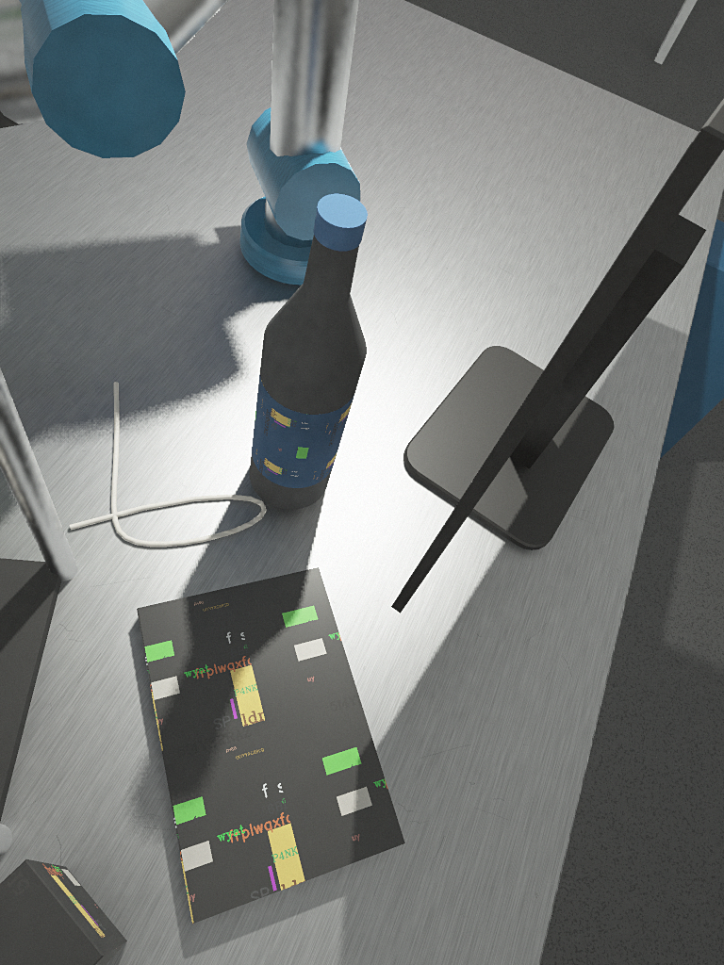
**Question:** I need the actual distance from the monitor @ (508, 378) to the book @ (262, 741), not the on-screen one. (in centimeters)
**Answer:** 47

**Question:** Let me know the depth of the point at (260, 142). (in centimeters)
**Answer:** 70

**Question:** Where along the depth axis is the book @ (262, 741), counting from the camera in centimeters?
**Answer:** 51

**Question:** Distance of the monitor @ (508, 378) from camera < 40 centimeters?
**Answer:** no

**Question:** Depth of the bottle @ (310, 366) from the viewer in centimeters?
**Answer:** 47

